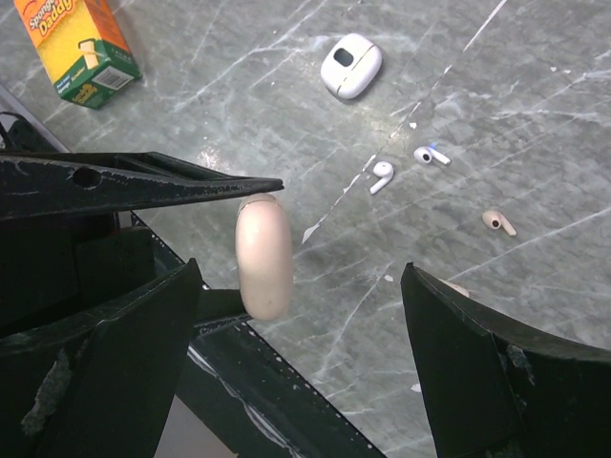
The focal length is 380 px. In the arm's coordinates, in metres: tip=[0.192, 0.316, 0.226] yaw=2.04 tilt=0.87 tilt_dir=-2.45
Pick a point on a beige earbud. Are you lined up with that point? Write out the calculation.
Beige earbud: at (497, 222)
Spot straight below the gripper: (366, 240)
Offset right in the picture: about 0.113 m
Offset up in the picture: about 0.017 m
Picture right, in the arm's axes = (cos(yaw), sin(yaw)) = (cos(2.04), sin(2.04)) = (-0.452, 0.892)
Picture up, in the arm's axes = (-sin(yaw), cos(yaw)) = (-0.892, -0.452)
Move = offset right * picture right + offset up * picture up = 0.113 * (-0.452, 0.892) + 0.017 * (-0.892, -0.452) = (-0.066, 0.093) m
New position = tip + move = (0.192, 0.316) + (-0.066, 0.093) = (0.126, 0.409) m
Length of the move = sqrt((-0.066)^2 + 0.093^2) = 0.114 m
Lined up (within 0.02 m)? 0.114 >= 0.02, so no
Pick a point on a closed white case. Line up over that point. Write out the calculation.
Closed white case: at (350, 65)
Spot straight below the gripper: (366, 240)
Offset right in the picture: about -0.011 m
Offset up in the picture: about 0.155 m
Picture right, in the arm's axes = (cos(yaw), sin(yaw)) = (cos(2.04), sin(2.04)) = (-0.452, 0.892)
Picture up, in the arm's axes = (-sin(yaw), cos(yaw)) = (-0.892, -0.452)
Move = offset right * picture right + offset up * picture up = -0.011 * (-0.452, 0.892) + 0.155 * (-0.892, -0.452) = (-0.133, -0.080) m
New position = tip + move = (0.192, 0.316) + (-0.133, -0.080) = (0.059, 0.236) m
Length of the move = sqrt((-0.133)^2 + (-0.080)^2) = 0.155 m
Lined up already (within 0.02 m)? 0.155 >= 0.02, so no
